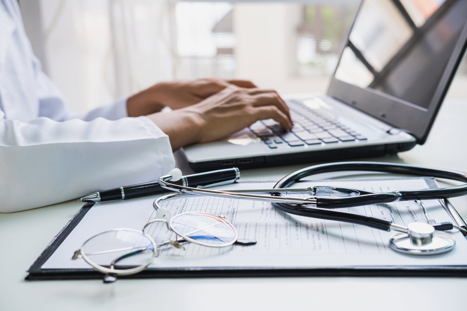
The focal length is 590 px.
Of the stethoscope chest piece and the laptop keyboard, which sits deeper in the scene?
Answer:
The laptop keyboard
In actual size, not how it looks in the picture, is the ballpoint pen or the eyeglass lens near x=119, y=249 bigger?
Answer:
The ballpoint pen
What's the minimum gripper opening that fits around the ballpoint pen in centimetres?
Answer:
Approx. 1.1 centimetres
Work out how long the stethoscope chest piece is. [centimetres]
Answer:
Approx. 4.3 centimetres
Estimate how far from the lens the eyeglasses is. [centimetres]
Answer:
Approx. 39.6 centimetres
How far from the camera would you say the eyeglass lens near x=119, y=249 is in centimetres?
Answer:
Approx. 39.6 centimetres
